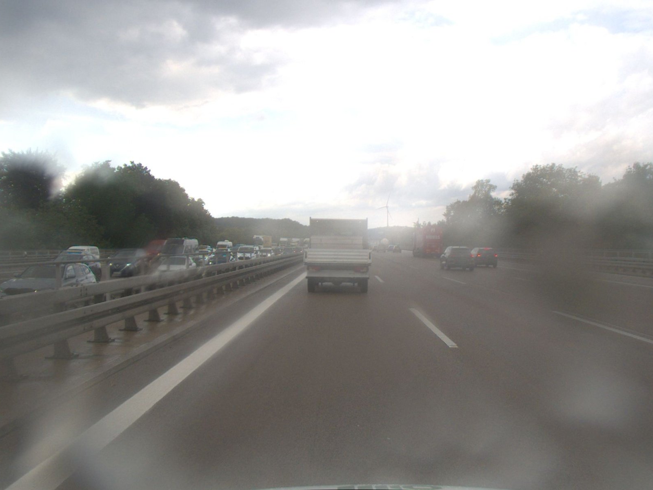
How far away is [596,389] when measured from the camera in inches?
280

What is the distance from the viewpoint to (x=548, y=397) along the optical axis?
265 inches

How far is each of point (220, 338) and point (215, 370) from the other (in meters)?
2.69

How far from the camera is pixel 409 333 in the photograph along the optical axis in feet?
38.5

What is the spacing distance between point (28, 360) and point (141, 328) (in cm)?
298

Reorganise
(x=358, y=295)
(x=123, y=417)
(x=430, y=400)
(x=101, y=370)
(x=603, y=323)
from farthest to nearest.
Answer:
(x=358, y=295) → (x=603, y=323) → (x=101, y=370) → (x=430, y=400) → (x=123, y=417)

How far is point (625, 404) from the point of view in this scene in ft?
20.9

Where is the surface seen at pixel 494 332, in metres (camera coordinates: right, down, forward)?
(3.01, 1.50, 11.72)

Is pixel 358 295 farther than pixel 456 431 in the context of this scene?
Yes

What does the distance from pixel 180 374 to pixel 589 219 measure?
67185 mm

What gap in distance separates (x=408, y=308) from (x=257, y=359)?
784 cm

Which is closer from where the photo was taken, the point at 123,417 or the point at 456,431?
the point at 456,431

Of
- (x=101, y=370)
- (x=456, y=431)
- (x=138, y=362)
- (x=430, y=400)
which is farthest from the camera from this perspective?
(x=138, y=362)

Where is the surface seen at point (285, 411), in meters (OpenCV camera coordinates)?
(-0.38, 1.46, 6.09)

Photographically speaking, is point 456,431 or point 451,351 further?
point 451,351

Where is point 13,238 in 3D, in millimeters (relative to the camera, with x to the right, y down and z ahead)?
(-36803, -726, 79211)

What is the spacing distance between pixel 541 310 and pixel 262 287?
10.1 m

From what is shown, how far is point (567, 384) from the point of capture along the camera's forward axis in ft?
24.0

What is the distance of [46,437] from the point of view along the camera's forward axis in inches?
209

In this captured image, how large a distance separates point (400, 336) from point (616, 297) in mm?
12244

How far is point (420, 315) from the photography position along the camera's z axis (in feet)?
47.7

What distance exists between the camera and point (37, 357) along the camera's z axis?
8277mm

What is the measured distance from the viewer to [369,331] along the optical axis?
1179 cm
